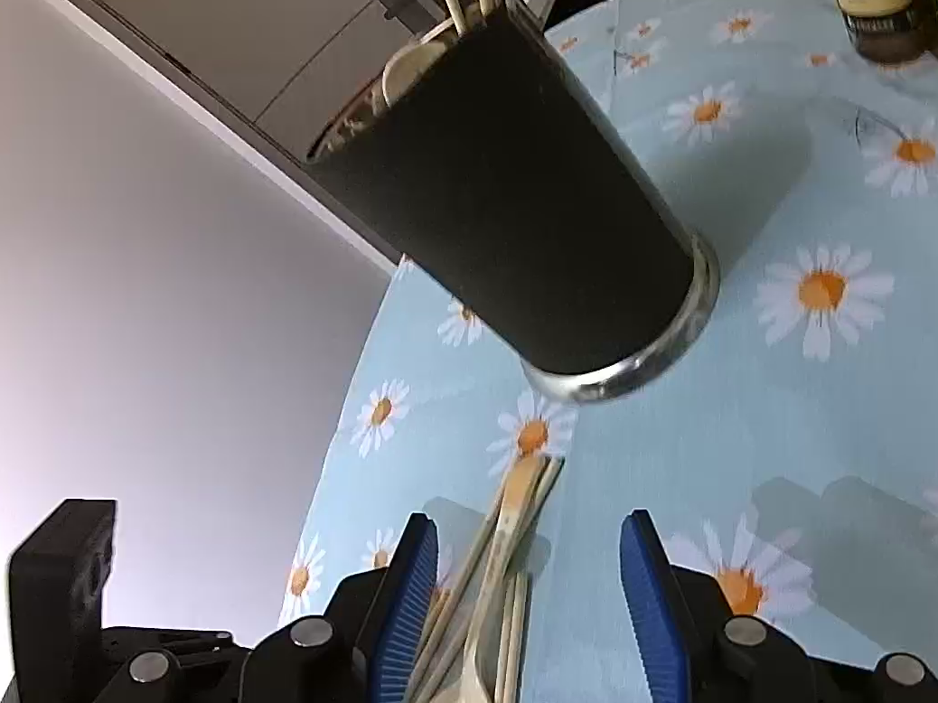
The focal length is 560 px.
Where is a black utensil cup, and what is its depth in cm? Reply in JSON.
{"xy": [492, 173], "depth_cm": 17.8}
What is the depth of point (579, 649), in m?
0.20
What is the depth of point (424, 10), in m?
1.05
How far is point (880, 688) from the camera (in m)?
0.06
